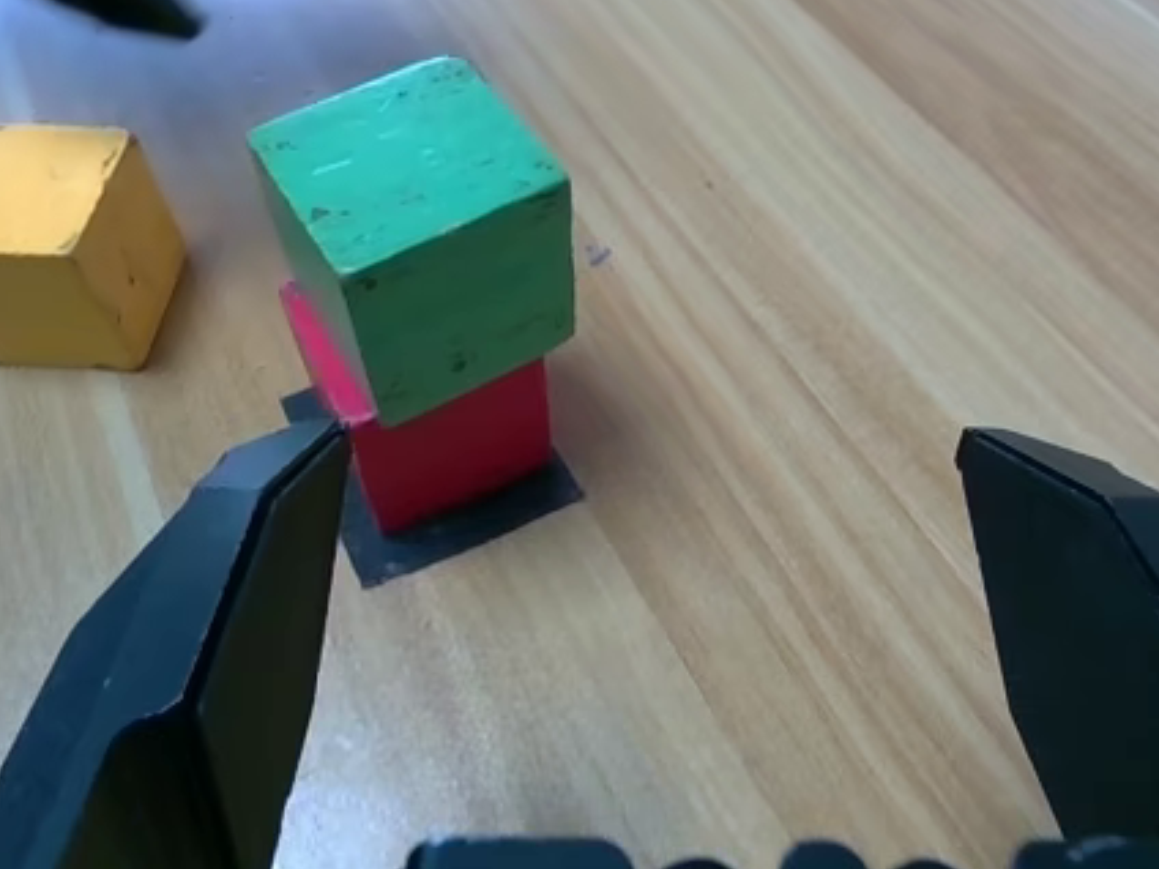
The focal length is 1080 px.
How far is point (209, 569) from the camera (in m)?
0.09
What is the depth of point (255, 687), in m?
0.09
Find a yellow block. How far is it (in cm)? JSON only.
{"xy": [47, 244], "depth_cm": 22.2}
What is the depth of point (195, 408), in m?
0.24
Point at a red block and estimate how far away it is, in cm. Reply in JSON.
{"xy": [479, 444], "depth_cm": 21.4}
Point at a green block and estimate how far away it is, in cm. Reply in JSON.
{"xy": [419, 203], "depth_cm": 16.7}
